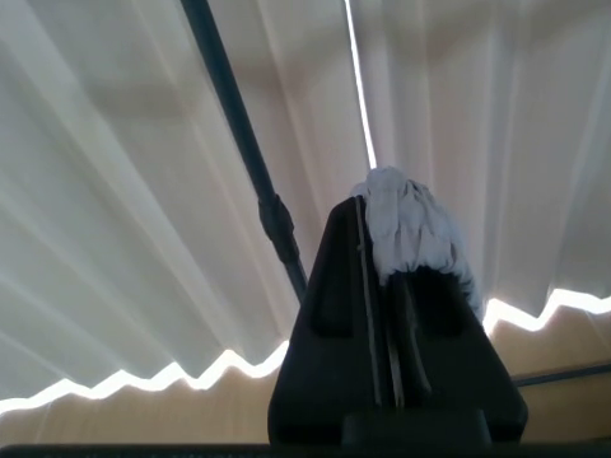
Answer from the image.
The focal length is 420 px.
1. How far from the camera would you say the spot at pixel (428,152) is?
About 76.4 centimeters.
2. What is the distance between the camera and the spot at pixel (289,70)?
About 64.5 centimeters.
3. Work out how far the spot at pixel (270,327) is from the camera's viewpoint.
About 116.9 centimeters.
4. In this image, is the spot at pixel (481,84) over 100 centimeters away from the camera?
No.
